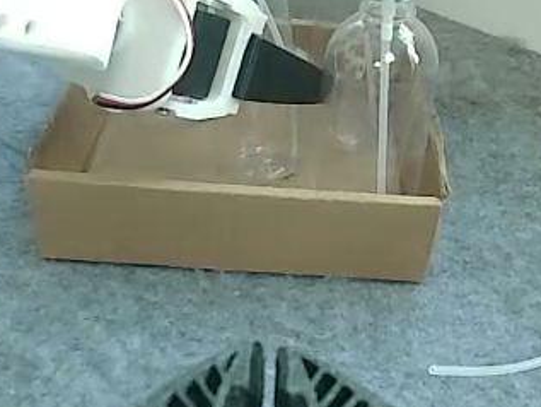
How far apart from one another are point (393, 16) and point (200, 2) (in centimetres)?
6.5

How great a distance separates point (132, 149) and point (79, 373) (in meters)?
0.13

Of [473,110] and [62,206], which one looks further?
[473,110]

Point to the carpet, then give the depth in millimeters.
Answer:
(217, 320), 283 millimeters

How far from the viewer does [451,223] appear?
0.33 m

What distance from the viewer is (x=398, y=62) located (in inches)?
10.51

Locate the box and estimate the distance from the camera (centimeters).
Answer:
[236,223], 28.5 centimeters

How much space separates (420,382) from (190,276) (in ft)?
0.32

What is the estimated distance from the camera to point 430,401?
0.26 meters

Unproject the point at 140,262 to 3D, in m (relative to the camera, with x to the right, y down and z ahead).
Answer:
(-0.050, 0.023, 0.301)

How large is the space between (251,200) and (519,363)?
0.370 ft

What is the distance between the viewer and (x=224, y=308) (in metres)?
0.29

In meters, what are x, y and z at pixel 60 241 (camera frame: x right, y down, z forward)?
(-0.079, 0.015, 0.297)

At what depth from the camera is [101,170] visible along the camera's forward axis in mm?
351

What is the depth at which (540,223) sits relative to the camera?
0.34 meters

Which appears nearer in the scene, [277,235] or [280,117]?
[277,235]

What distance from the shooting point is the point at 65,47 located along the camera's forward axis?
21.9cm

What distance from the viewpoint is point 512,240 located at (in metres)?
0.33

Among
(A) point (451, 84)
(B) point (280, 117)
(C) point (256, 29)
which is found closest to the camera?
(C) point (256, 29)
